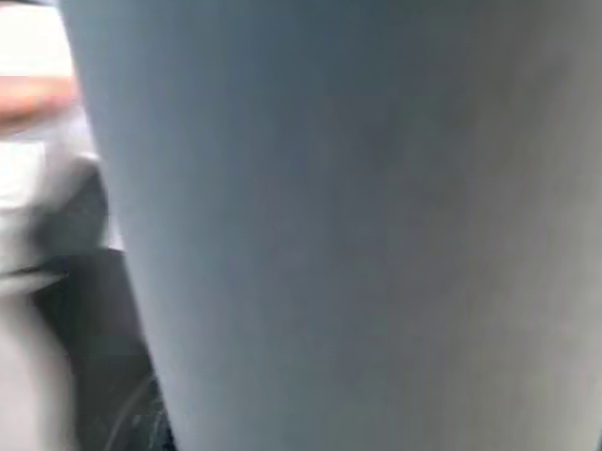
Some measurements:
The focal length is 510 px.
Q: What distance is there between the leg located at column 370, row 222 and the spot at column 318, row 51? Give it in millimetres. Tell me briefly.
A: Around 15 mm.
Q: What distance is there between the spot at column 423, row 223 and the spot at column 373, row 234? Give it in millimetres. Tell me briefly.
A: Around 4 mm.
Q: What distance is there between the spot at column 535, row 191 and the spot at column 421, row 214? Give it in millimetres. Tell me briefly.
A: Around 10 mm.
Q: What distance is there between the spot at column 271, row 33 and the spot at column 261, row 133? Give it in millimetres. Tell me briefly.
A: Around 8 mm.
